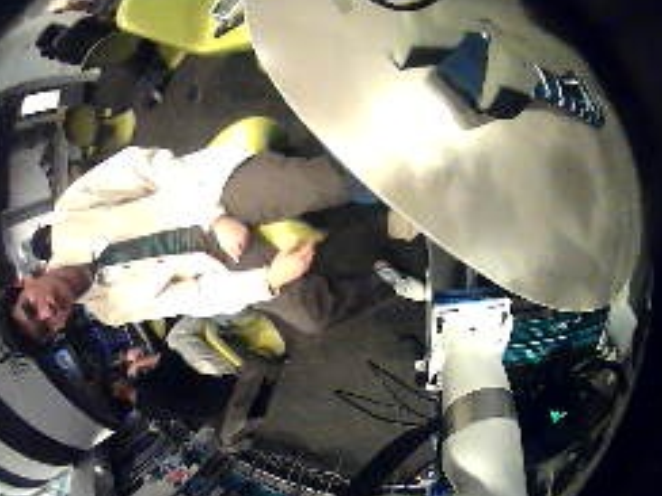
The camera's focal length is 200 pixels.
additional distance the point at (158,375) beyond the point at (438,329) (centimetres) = 43.7
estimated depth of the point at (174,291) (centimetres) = 47.7
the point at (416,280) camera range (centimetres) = 92.8
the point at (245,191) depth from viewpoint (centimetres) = 49.3
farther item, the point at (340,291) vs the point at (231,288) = point at (340,291)
